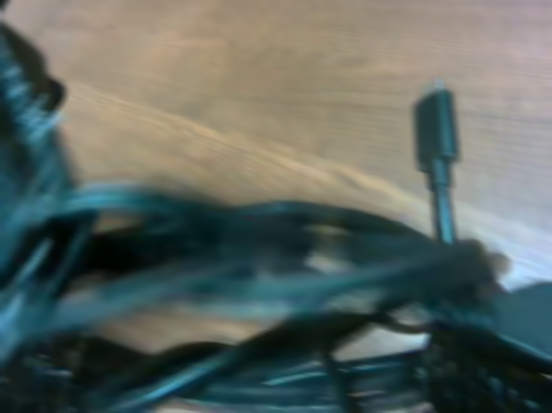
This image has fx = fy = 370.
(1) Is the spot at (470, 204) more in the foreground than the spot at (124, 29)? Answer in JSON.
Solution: {"estimate": true}
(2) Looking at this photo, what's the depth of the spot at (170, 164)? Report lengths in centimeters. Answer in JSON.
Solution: {"estimate_cm": 41}
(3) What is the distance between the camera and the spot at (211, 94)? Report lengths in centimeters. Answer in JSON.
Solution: {"estimate_cm": 44}
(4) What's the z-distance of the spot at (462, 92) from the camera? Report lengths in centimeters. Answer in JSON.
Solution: {"estimate_cm": 33}
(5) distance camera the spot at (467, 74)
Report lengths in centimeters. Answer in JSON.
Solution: {"estimate_cm": 33}
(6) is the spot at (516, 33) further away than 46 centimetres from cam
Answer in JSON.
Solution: {"estimate": false}
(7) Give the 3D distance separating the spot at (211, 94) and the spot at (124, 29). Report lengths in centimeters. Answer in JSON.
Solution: {"estimate_cm": 26}
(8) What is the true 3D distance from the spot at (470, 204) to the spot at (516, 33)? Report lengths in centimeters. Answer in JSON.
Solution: {"estimate_cm": 17}
